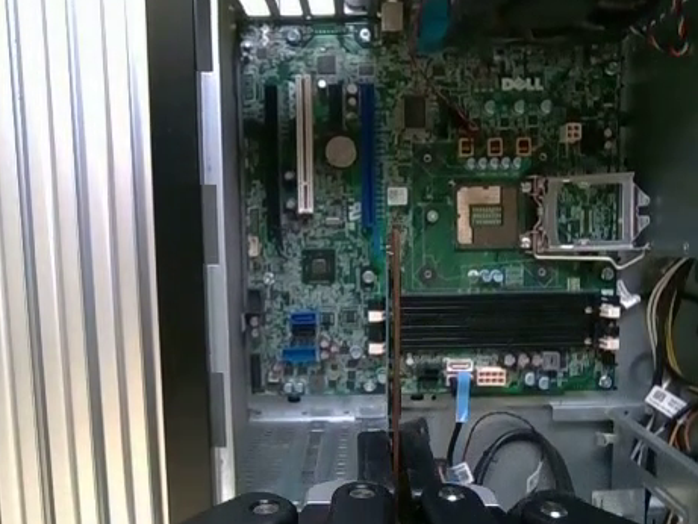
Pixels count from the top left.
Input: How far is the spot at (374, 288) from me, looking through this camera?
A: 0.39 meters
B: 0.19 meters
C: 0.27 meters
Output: A
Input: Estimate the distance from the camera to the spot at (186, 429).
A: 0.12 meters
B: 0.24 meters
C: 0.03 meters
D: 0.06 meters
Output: B
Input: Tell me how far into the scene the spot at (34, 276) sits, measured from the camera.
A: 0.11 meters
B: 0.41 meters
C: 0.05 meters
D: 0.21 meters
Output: B
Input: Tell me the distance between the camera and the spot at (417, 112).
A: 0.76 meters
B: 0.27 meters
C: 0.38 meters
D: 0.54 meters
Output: C
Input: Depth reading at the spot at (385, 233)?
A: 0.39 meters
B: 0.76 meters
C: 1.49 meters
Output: A
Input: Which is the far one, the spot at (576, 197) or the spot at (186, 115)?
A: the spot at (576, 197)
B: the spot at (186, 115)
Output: A
